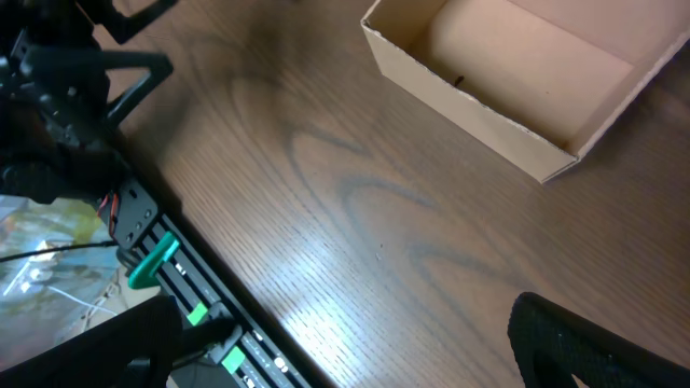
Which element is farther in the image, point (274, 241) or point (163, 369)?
point (274, 241)

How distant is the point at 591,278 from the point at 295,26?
398 millimetres

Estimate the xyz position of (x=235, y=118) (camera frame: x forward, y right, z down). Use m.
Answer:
(0.421, -0.128, -0.090)

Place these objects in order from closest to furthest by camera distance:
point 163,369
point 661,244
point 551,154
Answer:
point 163,369 < point 551,154 < point 661,244

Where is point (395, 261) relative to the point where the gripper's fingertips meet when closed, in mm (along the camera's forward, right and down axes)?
(250, 53, 33)

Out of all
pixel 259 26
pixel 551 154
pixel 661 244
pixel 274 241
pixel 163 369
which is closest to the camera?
pixel 163 369

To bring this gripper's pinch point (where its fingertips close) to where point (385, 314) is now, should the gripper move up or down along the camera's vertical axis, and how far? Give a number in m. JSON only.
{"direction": "down", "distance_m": 0.084}

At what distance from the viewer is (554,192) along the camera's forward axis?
0.312m

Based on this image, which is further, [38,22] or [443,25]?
[443,25]

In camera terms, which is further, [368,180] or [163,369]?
[368,180]

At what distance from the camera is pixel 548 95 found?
1.062 feet

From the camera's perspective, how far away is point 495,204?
0.325 metres

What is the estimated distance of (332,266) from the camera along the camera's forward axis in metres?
0.363

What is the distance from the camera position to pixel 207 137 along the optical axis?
430 mm

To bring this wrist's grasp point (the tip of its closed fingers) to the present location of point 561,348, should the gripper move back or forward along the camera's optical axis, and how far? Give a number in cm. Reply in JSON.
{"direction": "back", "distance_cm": 2.2}

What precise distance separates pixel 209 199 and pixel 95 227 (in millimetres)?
148

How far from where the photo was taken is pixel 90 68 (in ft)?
0.741

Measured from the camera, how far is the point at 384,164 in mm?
361

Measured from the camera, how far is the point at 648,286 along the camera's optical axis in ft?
0.930

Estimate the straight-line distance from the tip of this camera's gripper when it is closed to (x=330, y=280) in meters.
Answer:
0.273

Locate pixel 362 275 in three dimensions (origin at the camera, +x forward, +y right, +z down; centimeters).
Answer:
(35.2, 2.1, 8.3)

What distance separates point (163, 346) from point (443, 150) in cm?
30.6

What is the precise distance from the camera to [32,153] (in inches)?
12.81

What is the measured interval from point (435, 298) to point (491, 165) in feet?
0.447

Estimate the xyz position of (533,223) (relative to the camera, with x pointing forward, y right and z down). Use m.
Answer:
(0.314, 0.173, 0.028)

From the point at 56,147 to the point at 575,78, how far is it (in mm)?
514

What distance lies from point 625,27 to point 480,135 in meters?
0.135
